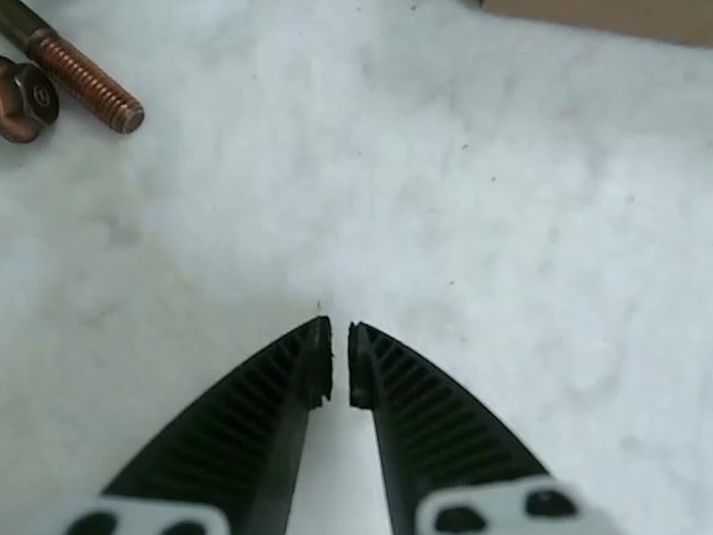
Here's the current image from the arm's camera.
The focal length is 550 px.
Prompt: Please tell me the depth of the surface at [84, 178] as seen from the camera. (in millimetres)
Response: 139

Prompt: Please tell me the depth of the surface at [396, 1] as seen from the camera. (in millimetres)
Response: 141

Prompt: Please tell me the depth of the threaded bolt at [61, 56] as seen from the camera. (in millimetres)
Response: 133

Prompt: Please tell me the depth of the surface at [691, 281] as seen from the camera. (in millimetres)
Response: 134

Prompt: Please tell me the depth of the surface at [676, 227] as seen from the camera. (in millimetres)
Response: 135

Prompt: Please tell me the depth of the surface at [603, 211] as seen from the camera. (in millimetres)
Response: 136

